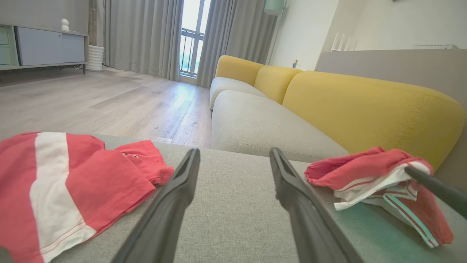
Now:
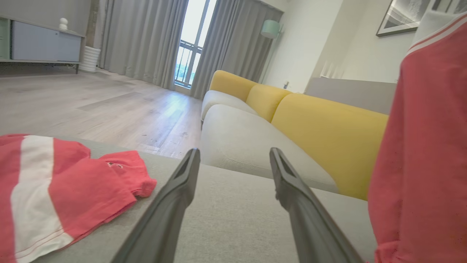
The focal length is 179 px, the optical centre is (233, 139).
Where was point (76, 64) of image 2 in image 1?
[83, 64]
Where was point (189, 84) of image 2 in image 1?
[195, 74]
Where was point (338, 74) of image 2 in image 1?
[351, 46]
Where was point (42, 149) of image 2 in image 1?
[56, 144]
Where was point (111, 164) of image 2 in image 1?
[126, 154]
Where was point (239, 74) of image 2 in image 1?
[244, 57]
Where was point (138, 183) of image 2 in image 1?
[155, 172]
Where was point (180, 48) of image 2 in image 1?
[182, 37]
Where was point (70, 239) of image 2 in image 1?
[93, 231]
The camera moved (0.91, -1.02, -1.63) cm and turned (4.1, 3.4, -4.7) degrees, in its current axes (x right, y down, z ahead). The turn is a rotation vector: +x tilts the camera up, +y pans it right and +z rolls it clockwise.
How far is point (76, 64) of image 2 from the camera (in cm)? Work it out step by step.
Same point in image 1: (83, 64)
Lens distortion: too large to triangulate
Depth ≈ 219.5 cm
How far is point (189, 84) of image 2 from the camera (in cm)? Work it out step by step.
Same point in image 1: (195, 74)
Lens distortion: small
Corrected for the turn = (195, 74) rotated by (-4.1, -3.4, 4.7) degrees = (190, 84)
Shift in x = 190 - 189 = 1 px, too small to triangulate
Depth ≈ 356.1 cm
